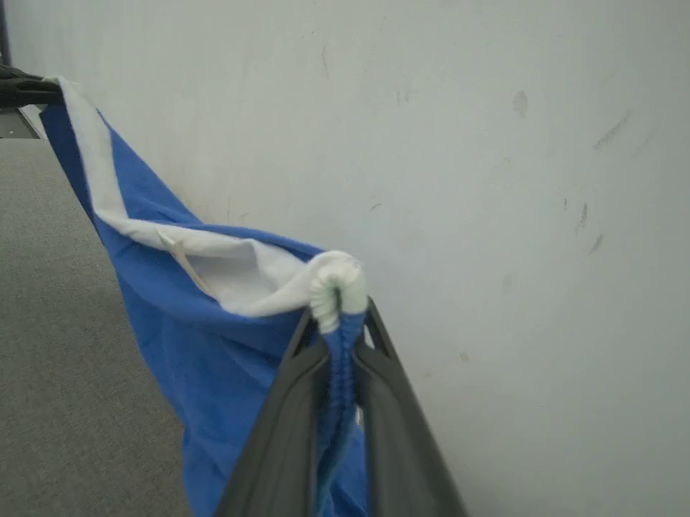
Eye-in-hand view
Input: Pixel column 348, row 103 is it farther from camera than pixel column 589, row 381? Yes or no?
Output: yes
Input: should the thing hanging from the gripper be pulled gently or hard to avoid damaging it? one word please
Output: gently
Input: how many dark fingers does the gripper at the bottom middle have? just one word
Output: two
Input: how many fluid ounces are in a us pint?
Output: there are 16 us fluid ounces in a us pint.
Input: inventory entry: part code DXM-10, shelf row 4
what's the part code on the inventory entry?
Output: it's DXM-10
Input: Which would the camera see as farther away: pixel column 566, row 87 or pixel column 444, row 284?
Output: pixel column 444, row 284
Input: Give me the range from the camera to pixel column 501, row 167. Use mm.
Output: 261
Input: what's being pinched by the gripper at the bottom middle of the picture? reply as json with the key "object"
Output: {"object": "blue cloth with a white edge"}
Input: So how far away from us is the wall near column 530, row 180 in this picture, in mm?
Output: 251
